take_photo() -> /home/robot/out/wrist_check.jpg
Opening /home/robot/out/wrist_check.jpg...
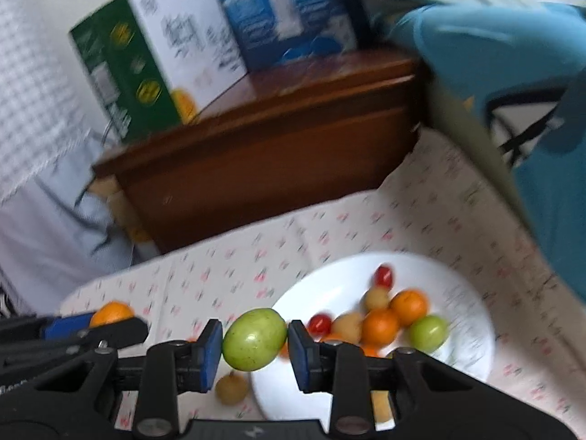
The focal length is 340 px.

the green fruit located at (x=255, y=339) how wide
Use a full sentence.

The physical width of the green fruit located at (x=255, y=339) comes out to 3.1cm.

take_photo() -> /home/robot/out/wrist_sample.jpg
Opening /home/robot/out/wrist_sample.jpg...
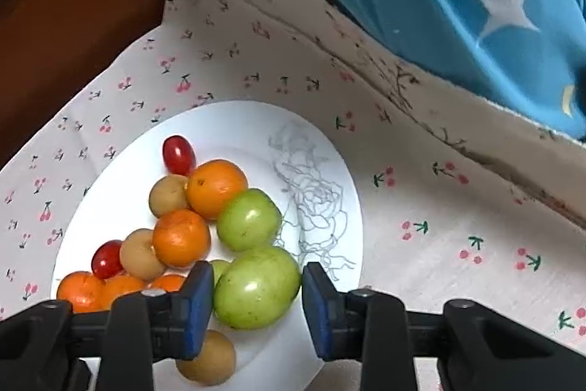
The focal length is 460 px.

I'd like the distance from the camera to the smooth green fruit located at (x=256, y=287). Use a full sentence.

Along the camera's viewing axis, the smooth green fruit located at (x=256, y=287) is 14.0cm out.

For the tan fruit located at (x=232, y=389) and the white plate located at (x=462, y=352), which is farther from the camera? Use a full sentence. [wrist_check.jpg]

Of the pair the tan fruit located at (x=232, y=389) and the white plate located at (x=462, y=352), the one farther out is the tan fruit.

